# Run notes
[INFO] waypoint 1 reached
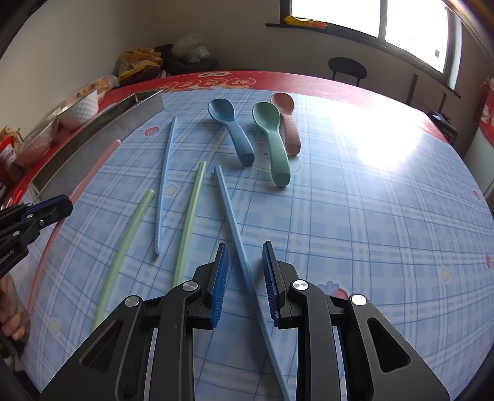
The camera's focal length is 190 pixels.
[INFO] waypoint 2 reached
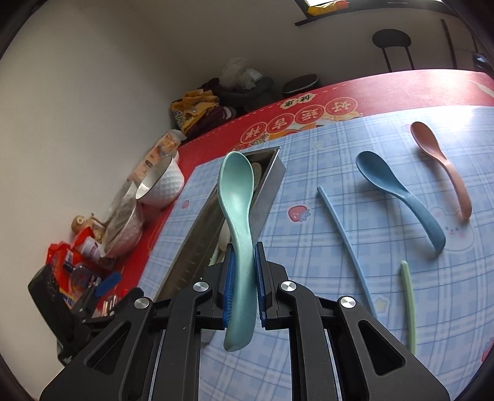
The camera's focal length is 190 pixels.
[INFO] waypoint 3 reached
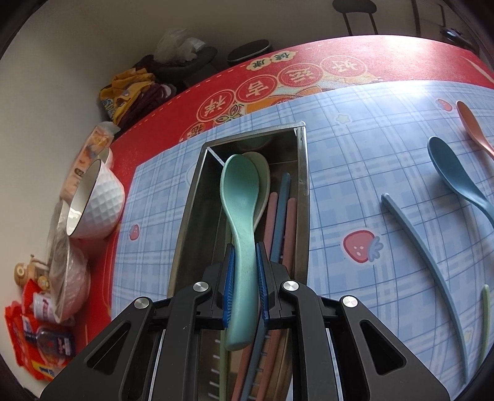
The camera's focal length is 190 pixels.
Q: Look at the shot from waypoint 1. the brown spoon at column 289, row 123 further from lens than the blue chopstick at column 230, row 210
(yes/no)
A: Yes
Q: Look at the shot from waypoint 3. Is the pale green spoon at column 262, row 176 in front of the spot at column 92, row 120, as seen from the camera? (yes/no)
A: Yes
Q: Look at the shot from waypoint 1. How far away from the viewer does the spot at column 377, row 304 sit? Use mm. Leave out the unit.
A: 95
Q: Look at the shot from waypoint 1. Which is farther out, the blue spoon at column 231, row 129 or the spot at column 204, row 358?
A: blue spoon at column 231, row 129
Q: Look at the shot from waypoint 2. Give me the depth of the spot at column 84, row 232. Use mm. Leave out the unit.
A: 435
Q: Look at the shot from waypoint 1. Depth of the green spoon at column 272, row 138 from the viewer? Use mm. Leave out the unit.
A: 181
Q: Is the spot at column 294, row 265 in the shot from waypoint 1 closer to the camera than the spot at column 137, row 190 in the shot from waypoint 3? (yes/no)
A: Yes
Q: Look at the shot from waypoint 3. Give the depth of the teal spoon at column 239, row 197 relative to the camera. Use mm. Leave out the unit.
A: 142
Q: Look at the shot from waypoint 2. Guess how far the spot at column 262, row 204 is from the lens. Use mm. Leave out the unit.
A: 238
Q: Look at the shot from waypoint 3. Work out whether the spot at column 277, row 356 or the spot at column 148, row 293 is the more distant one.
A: spot at column 148, row 293
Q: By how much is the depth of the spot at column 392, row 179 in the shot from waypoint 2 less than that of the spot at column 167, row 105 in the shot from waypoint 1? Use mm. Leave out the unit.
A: 158
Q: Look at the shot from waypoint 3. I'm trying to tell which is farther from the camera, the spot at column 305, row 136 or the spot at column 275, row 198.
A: spot at column 275, row 198
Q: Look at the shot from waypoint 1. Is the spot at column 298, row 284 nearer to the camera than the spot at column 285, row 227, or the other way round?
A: spot at column 298, row 284
